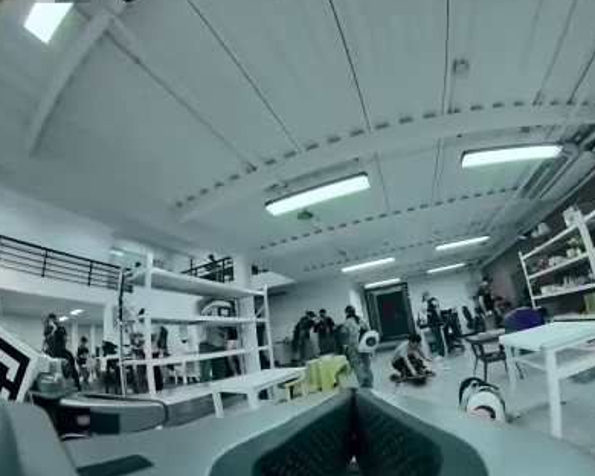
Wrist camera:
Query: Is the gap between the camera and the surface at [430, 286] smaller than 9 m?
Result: Yes
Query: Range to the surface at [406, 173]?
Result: Roughly 2.80 m
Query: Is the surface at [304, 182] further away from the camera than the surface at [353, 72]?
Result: Yes
